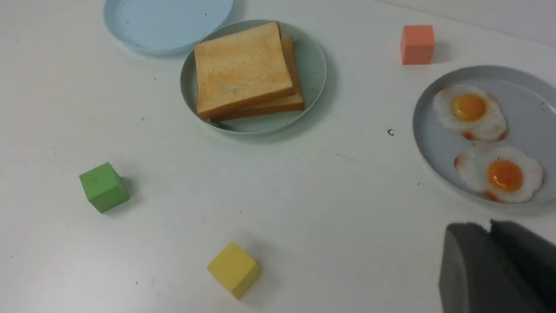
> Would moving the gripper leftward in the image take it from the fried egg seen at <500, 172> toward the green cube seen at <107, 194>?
Yes.
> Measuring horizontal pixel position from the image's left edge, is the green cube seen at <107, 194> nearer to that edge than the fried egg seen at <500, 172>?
Yes.
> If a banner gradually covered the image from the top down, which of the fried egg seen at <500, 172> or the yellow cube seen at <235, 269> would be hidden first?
The fried egg.
